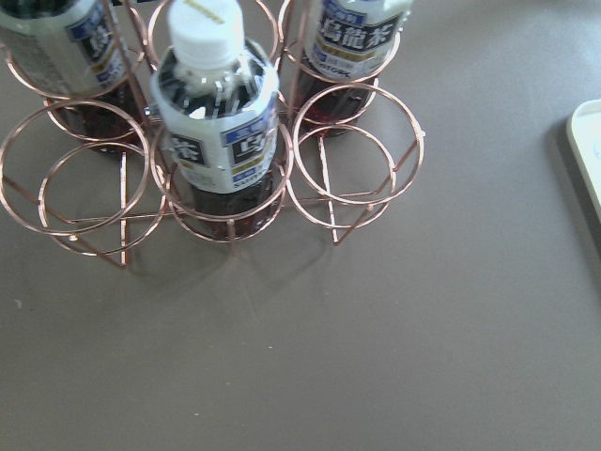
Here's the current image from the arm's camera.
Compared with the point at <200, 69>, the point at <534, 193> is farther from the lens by 20.6 centimeters.
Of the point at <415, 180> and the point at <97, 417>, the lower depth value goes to the point at <97, 417>.
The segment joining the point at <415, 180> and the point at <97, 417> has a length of 33.2 centimeters.
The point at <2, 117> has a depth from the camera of 39.7 centimeters.
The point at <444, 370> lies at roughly 36.5 centimeters from the camera.
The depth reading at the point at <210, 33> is 19.6 centimeters.
